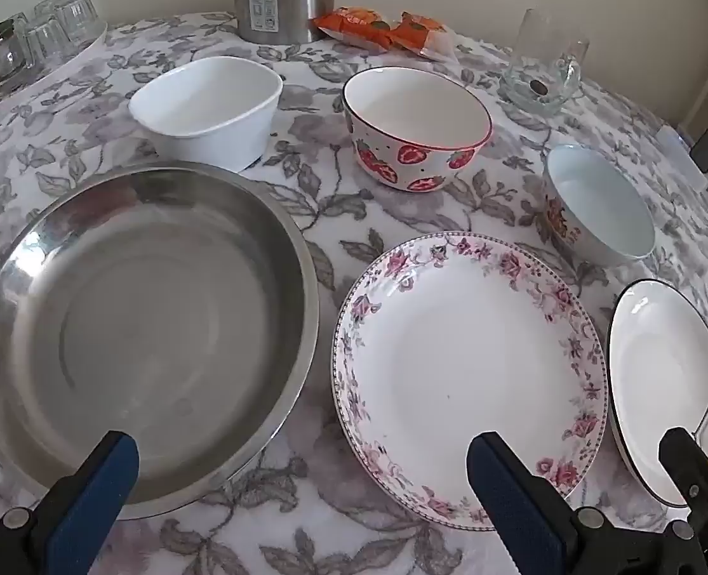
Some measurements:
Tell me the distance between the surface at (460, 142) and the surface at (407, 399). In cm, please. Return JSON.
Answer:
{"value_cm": 20.8}
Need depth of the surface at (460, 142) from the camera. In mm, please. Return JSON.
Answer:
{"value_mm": 297}
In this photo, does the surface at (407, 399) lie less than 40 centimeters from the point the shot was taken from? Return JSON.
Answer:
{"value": true}
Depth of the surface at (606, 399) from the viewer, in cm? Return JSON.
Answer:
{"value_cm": 20.2}
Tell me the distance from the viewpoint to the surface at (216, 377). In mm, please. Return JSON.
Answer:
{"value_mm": 209}
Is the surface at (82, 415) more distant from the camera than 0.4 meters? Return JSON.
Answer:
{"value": false}
